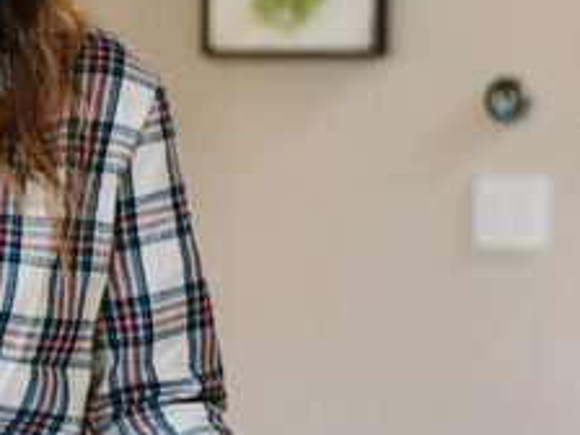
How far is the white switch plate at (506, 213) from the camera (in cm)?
408.6
